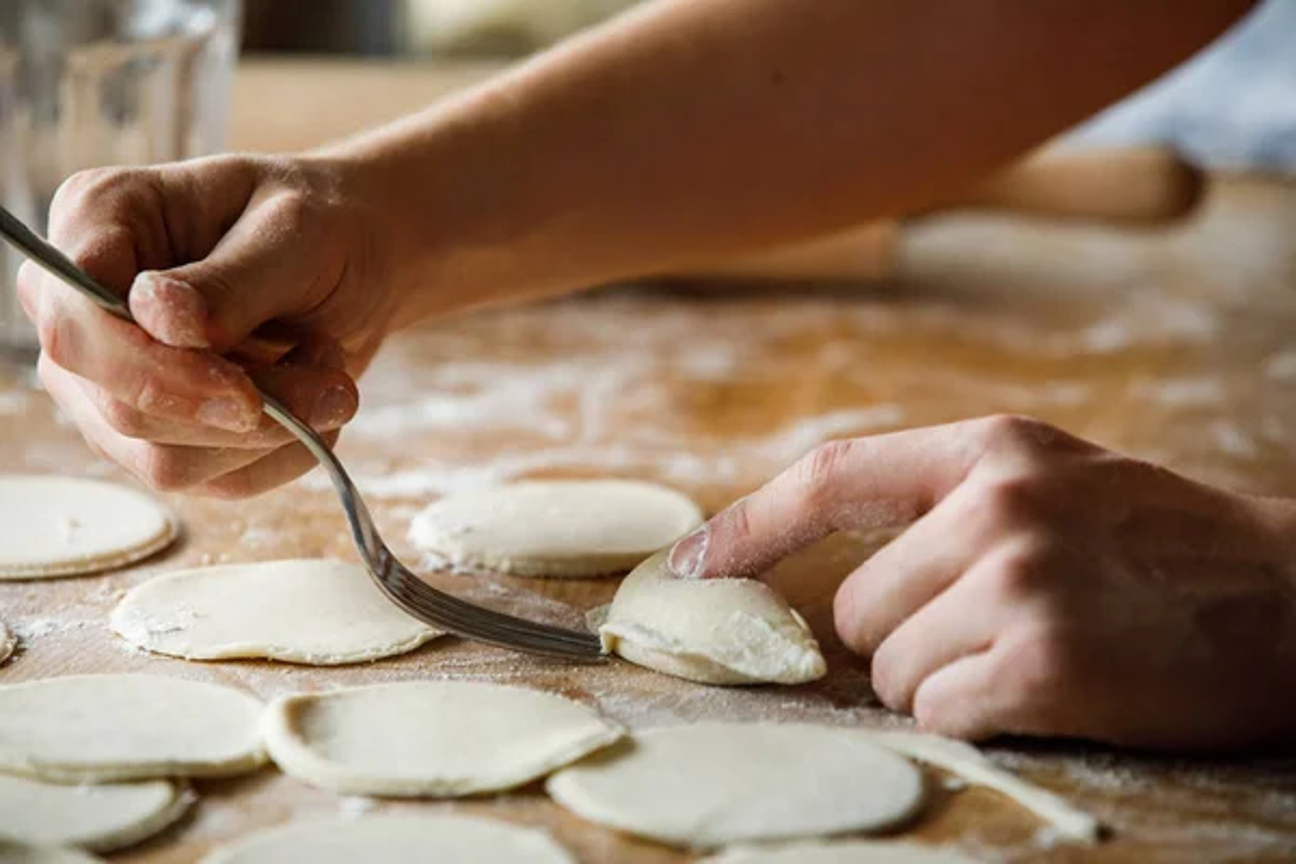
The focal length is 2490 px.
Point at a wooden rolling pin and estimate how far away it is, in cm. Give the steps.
Position in the image: (1003, 195)
Edge pixels: (687, 277), (1202, 173)
Span in pixels = sqrt((1202 - 687)^2 + (277 - 173)^2) = 525 px
Real span ≈ 22.1 cm
Depth = focal length * real span / span in pixels = 2490 * 22.1 / 525 = 104.8 cm
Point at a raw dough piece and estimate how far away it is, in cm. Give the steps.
Position in the image: (741, 785)
Edge pixels: (547, 785), (919, 780)
Span in pixels = sqrt((919 - 547)^2 + (785 - 780)^2) = 372 px
Real span ≈ 7.9 cm
Depth = focal length * real span / span in pixels = 2490 * 7.9 / 372 = 52.9 cm
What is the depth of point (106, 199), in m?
0.602
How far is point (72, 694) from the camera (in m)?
0.561
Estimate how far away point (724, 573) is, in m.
0.607
